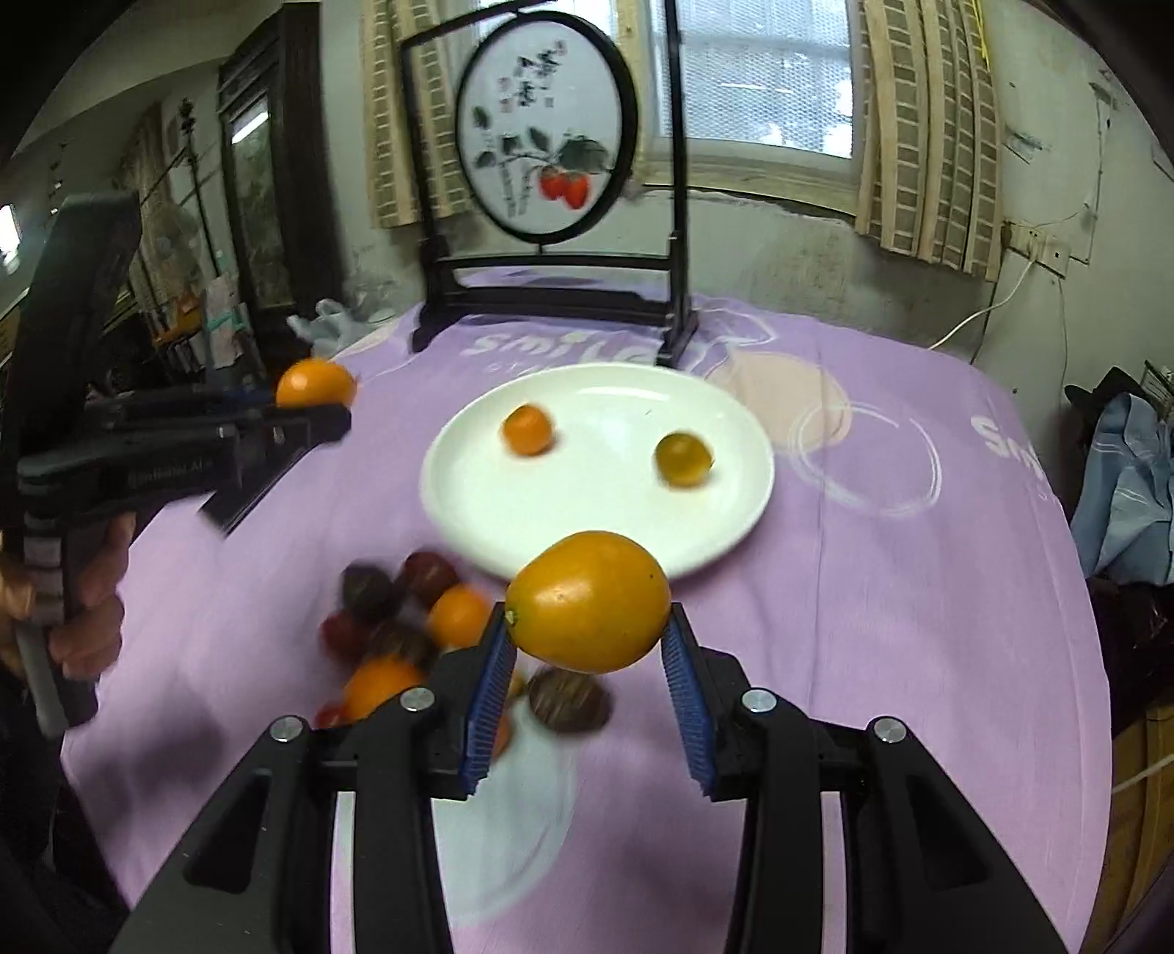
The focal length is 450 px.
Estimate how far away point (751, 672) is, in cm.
22.8
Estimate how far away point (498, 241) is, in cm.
113.9
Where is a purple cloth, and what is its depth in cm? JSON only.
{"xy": [907, 574], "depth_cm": 25.3}
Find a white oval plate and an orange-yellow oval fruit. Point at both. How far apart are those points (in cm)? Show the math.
White oval plate: pixel (495, 505), depth ≈ 32.8 cm
Orange-yellow oval fruit: pixel (588, 604), depth ≈ 10.0 cm
Gap across the image ≈ 7.2 cm
Depth gap = 32.8 − 10.0 = 22.8 cm
Distance = √(gap across the image² + depth gap²) = √(7.2² + 22.8²) = 23.9 cm
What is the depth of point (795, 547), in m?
0.28
